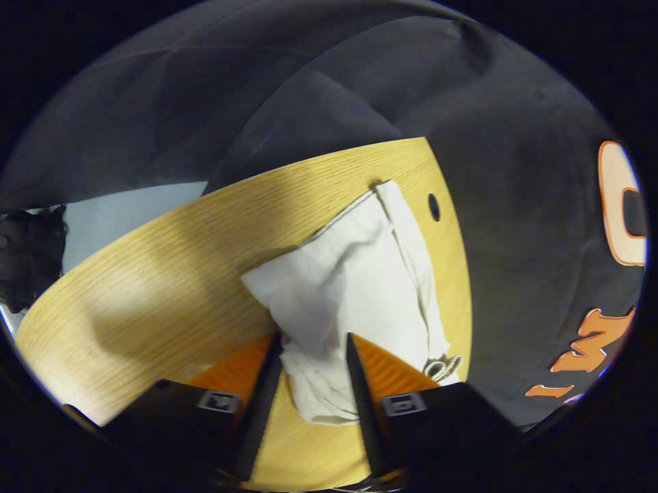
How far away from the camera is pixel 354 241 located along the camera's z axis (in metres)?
0.195

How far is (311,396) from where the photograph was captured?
0.458ft

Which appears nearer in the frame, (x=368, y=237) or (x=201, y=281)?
(x=201, y=281)

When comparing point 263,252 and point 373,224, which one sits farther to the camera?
point 373,224

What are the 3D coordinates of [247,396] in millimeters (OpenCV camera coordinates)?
(-31, 67, 62)

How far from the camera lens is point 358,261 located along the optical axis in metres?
0.188

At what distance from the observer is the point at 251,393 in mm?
65

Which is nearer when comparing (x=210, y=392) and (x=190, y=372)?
(x=210, y=392)

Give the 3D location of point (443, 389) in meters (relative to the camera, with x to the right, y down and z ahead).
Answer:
(0.048, 0.066, 0.062)

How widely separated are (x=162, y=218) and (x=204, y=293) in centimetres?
5.8

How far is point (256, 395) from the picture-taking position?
64 millimetres

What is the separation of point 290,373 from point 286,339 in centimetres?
3.2

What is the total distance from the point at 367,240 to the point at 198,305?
15.4 centimetres

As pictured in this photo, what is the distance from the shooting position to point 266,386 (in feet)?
0.250

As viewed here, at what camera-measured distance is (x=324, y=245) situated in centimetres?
17.3

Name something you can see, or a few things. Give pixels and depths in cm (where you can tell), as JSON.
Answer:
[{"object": "drawstring", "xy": [443, 366]}, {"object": "wooden table", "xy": [152, 273], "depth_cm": 9.4}, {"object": "black booth cloth", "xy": [530, 240]}]

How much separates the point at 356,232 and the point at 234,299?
0.405 feet

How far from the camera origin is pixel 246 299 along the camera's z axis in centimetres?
13.2
